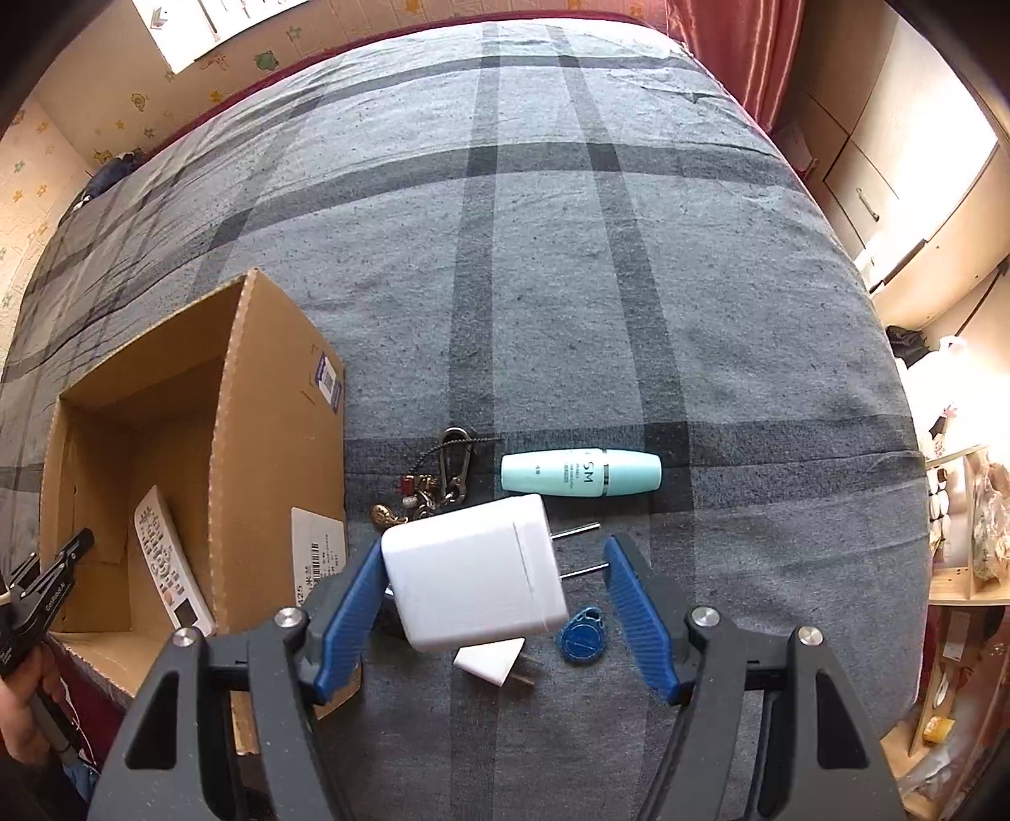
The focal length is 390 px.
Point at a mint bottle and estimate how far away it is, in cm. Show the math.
Location: (581, 472)
Endpoints: (500, 473), (662, 473)
Apparent size = 662 - 500 = 162 px
Physical size: about 8.9 cm
Depth = focal length * physical size / apparent size = 390 * 8.9 / 162 = 21.4 cm
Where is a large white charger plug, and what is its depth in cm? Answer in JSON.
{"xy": [474, 578], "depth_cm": 10.3}
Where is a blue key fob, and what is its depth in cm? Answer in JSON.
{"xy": [584, 638], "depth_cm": 19.0}
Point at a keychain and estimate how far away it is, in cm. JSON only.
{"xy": [442, 480], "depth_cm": 22.9}
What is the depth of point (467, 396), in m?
0.239
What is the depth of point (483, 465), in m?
0.228
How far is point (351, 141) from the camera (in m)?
0.349
